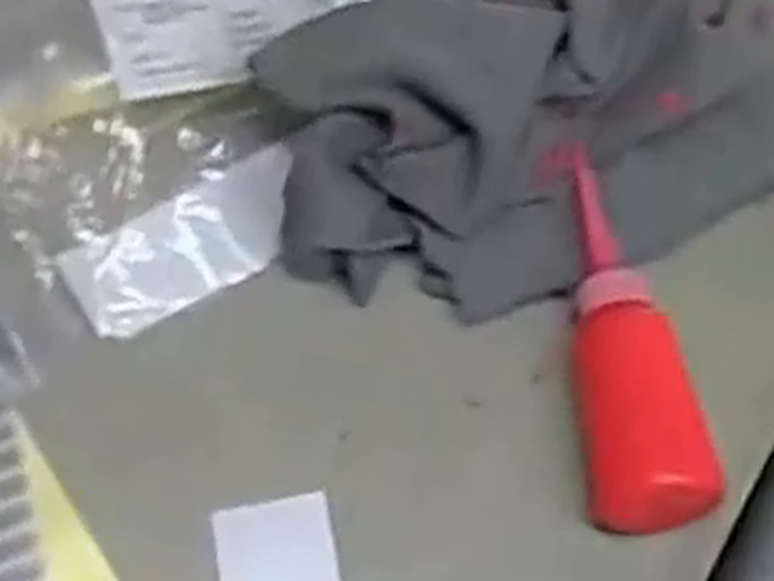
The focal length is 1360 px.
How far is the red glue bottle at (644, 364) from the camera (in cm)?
55.9
